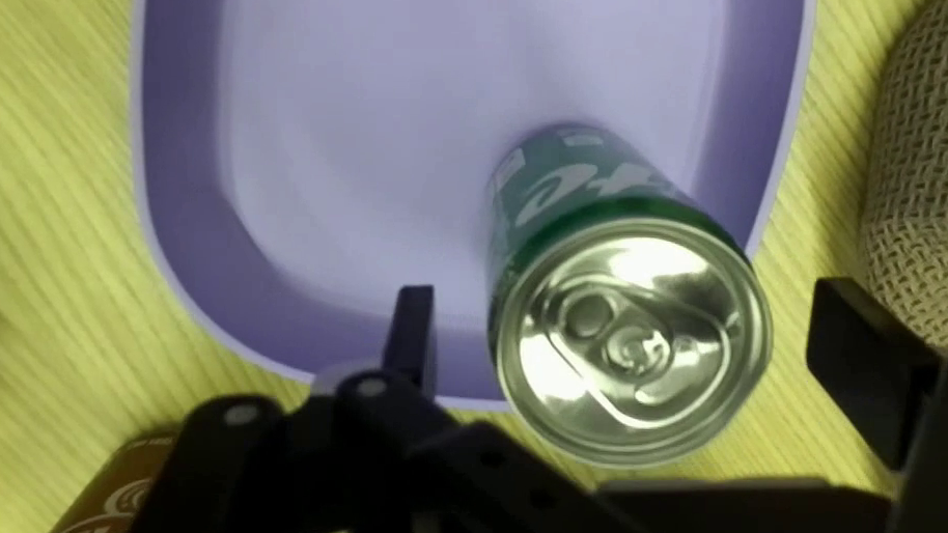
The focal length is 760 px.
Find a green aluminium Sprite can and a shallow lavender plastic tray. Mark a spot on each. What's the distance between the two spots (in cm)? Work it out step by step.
Green aluminium Sprite can: pixel (630, 315), depth ≈ 14.7 cm
Shallow lavender plastic tray: pixel (399, 12), depth ≈ 23.1 cm
Difference across the image ≈ 9.9 cm
Depth difference = 23.1 − 14.7 = 8.4 cm
Total distance = √(difference across the image² + depth difference²) = √(9.9² + 8.4²) = 13.0 cm
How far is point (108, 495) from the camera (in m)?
0.231
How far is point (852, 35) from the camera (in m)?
0.240
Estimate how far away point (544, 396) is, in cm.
15.3
